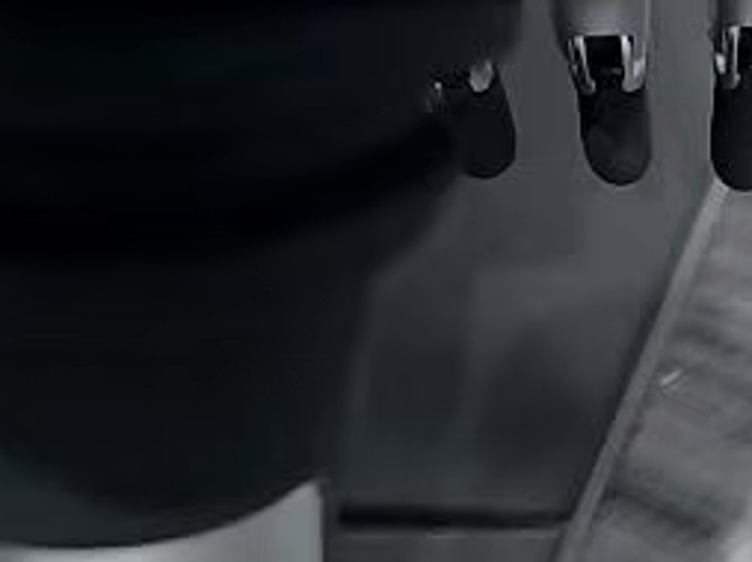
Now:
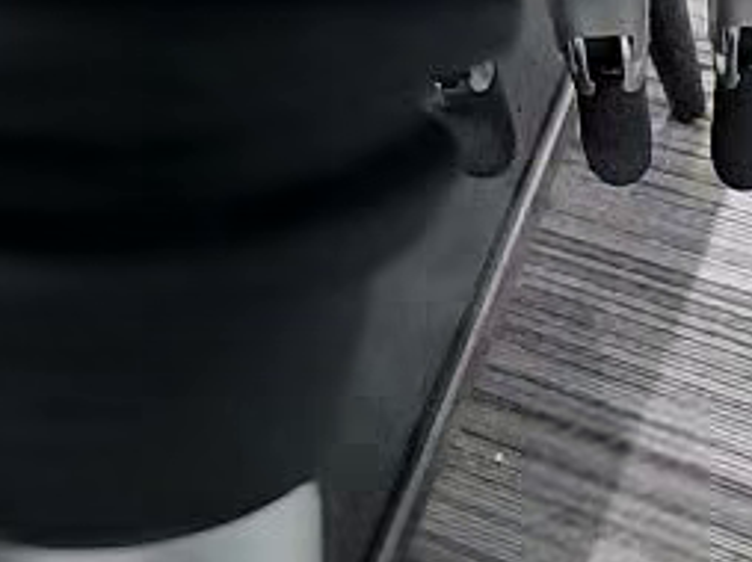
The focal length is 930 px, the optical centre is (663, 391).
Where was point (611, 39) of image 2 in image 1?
on the gripper
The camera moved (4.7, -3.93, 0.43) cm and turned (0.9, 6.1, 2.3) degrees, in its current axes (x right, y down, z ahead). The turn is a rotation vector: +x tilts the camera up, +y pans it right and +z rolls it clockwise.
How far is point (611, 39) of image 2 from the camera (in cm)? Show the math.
In image 1: it moves with the camera, so can't triangulate
Depth by eye ≈ 16.8 cm
